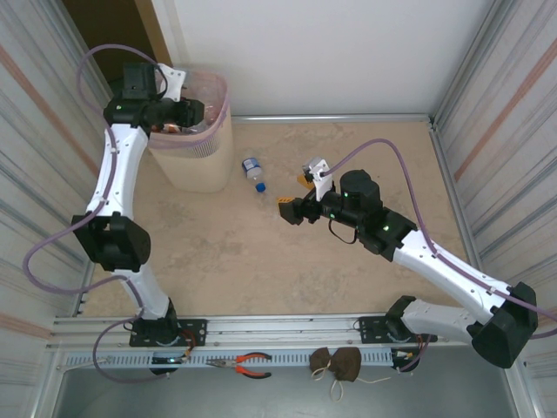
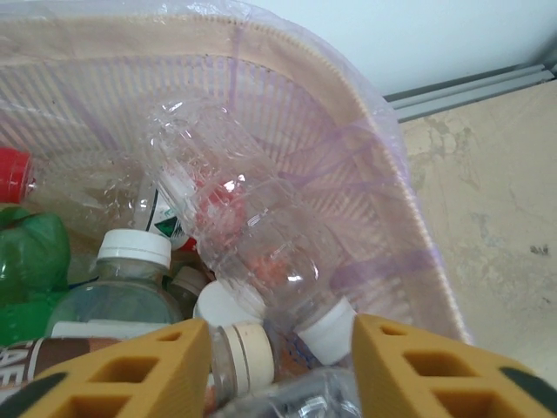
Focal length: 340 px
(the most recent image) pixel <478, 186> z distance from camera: 52.5 cm
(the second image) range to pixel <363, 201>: 16.0 cm
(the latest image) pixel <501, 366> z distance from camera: 6.2 cm
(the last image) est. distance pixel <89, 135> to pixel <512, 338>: 51.0 cm
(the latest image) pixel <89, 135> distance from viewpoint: 21.7 cm
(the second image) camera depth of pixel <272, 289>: 16.7 cm
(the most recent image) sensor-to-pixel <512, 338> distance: 42.1 cm
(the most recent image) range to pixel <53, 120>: 19.8 cm
